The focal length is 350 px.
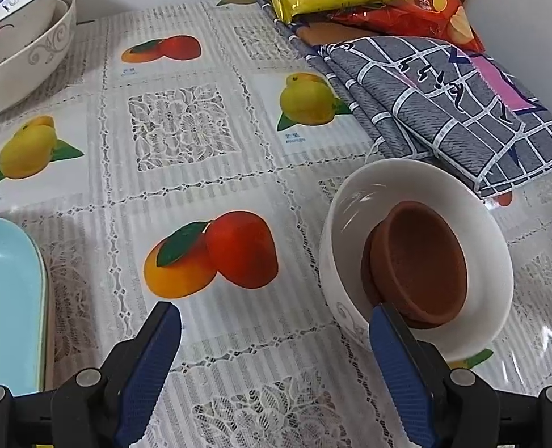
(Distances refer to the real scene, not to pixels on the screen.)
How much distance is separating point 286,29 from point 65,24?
24.0cm

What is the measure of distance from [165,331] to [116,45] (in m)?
0.339

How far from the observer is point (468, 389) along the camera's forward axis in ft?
0.220

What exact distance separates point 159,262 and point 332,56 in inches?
8.97

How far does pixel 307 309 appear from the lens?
0.208 metres

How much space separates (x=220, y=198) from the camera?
23.7cm

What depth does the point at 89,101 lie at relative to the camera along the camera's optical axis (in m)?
0.263

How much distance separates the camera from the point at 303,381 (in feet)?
0.610

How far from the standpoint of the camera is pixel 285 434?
0.169 m

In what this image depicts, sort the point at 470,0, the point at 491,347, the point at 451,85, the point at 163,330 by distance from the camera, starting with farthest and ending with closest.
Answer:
the point at 470,0
the point at 451,85
the point at 491,347
the point at 163,330

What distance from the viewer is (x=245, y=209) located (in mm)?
235

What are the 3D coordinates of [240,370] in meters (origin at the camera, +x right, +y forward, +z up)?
(-0.020, 0.184, -0.083)

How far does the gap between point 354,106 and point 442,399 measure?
27.1cm

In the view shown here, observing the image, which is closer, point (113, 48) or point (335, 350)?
point (335, 350)

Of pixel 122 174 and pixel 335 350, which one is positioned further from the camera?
pixel 122 174

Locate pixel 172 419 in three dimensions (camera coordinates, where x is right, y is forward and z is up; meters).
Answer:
(-0.057, 0.164, -0.107)

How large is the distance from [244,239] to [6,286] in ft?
0.523

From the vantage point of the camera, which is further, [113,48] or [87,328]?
[113,48]

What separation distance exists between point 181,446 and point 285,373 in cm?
7.3

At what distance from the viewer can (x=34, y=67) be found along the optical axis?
0.725 feet

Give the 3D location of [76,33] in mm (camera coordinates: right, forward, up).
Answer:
(-240, 322, 228)

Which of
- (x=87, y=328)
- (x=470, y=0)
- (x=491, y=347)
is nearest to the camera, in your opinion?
(x=87, y=328)

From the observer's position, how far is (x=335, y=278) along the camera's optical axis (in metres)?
0.158
